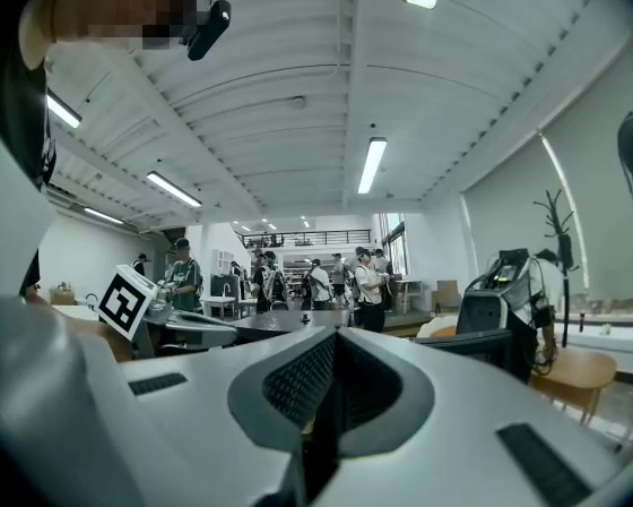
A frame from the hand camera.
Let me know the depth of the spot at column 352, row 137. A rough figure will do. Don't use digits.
One hundred seventy-one centimetres.

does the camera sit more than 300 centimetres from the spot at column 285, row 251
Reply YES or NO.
YES.

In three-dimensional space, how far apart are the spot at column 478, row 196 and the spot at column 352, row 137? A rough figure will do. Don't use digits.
Two hundred eighteen centimetres.

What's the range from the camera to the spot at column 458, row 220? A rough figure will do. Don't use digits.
Two hundred thirty centimetres.

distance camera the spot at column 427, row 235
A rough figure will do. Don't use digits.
Three hundred twenty-seven centimetres.

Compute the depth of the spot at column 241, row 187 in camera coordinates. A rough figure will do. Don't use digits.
Two hundred eighty-two centimetres.

